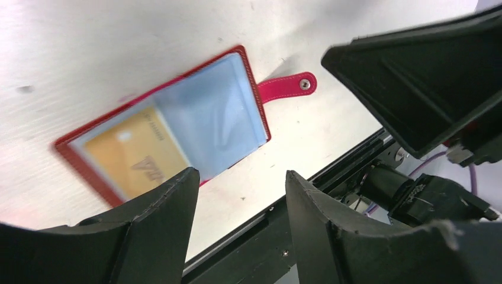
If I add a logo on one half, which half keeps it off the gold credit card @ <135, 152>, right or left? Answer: right
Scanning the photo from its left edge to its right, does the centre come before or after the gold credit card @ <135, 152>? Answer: after
